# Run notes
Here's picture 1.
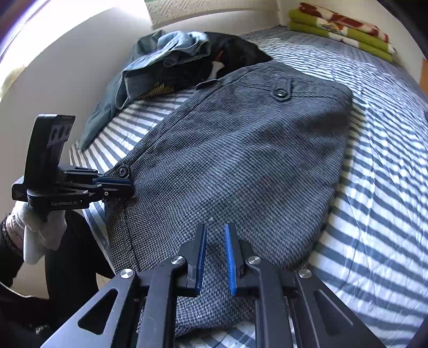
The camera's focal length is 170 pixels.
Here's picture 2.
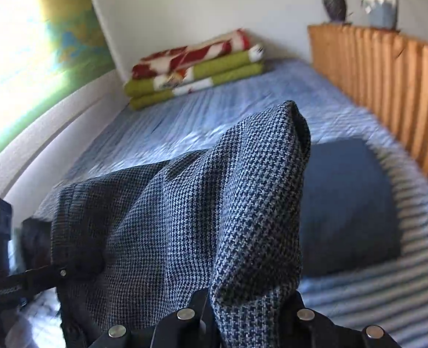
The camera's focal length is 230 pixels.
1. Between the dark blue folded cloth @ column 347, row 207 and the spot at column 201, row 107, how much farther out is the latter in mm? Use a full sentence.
The difference in camera distance, the spot at column 201, row 107 minus the dark blue folded cloth @ column 347, row 207, is 739 mm.
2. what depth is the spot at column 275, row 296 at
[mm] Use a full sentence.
Relative to the camera, the spot at column 275, row 296 sits at a depth of 70 mm.
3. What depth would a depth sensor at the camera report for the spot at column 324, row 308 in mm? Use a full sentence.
The scene depth at the spot at column 324, row 308 is 232 mm.
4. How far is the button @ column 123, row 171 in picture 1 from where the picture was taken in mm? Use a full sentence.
Relative to the camera, the button @ column 123, row 171 in picture 1 sits at a depth of 195 mm.
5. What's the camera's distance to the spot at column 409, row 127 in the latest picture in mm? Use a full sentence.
The distance between the lens and the spot at column 409, row 127 in the latest picture is 391 mm.
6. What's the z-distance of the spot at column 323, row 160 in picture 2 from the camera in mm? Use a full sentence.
The spot at column 323, row 160 in picture 2 lies at roughly 385 mm from the camera.
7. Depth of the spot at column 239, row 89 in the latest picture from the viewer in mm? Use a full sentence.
Seen from the camera, the spot at column 239, row 89 in the latest picture lies at a depth of 1085 mm.
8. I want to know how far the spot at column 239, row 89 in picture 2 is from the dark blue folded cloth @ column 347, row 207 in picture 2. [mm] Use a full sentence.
The dark blue folded cloth @ column 347, row 207 in picture 2 lies at a distance from the spot at column 239, row 89 in picture 2 of about 927 mm.
